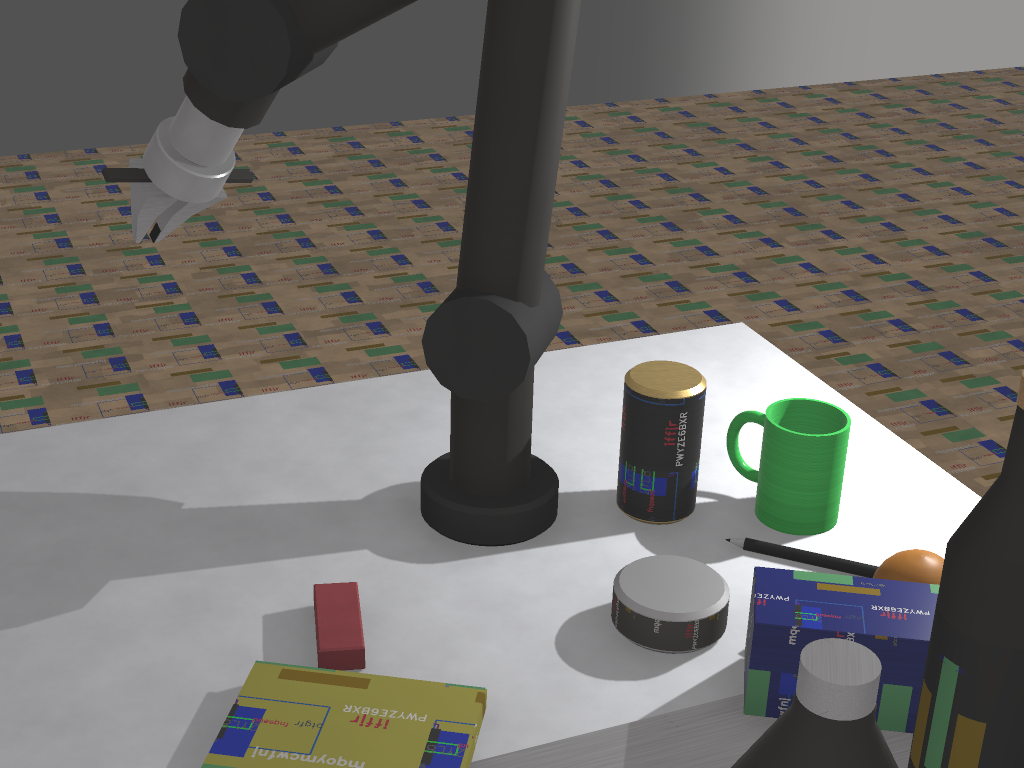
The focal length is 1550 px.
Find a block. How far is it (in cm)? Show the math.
Location: (339, 626)
Endpoints: (316, 628), (361, 625)
Size in the image = √((361 − 316)² + (628 − 625)²) = 45 px
Physical size ≈ 3.2 cm
Depth = focal length × physical size / size in the image = 1550 × 3.2 / 45 = 110.2 cm
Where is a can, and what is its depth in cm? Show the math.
Location: (670, 604)
Endpoints: (612, 598), (727, 610)
Size in the image = √((727 − 612)² + (610 − 598)²) = 116 px
Physical size ≈ 8.2 cm
Depth = focal length × physical size / size in the image = 1550 × 8.2 / 116 = 109.6 cm
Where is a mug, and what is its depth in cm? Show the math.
Location: (796, 463)
Endpoints: (775, 529), (793, 398)
Size in the image = √((793 − 775)² + (529 − 398)²) = 132 px
Physical size ≈ 11.0 cm
Depth = focal length × physical size / size in the image = 1550 × 11.0 / 132 = 129.2 cm
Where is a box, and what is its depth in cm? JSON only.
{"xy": [840, 614], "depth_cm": 102.9}
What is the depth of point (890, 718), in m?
1.034
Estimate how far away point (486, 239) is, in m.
1.148
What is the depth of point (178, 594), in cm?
116.4
